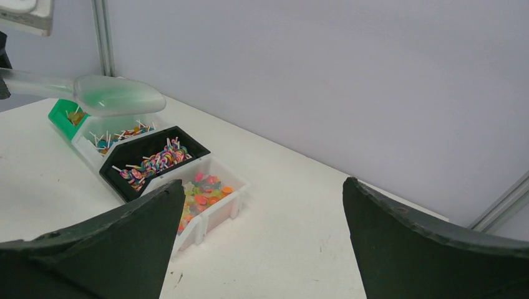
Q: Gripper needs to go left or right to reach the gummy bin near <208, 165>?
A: left
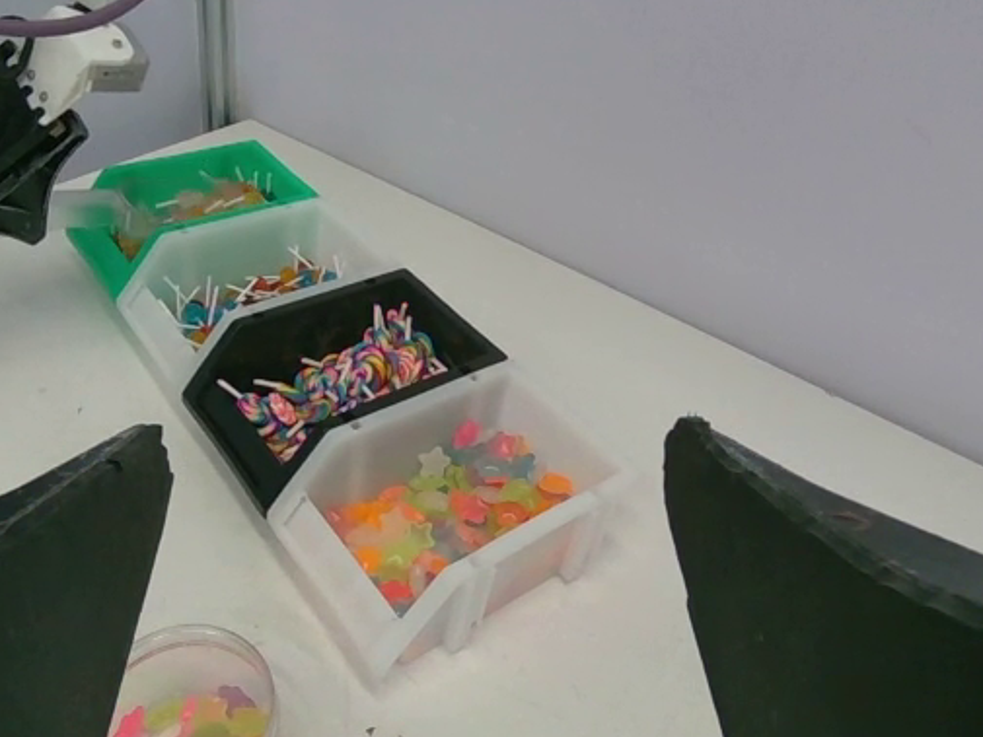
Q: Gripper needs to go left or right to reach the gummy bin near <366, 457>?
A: left
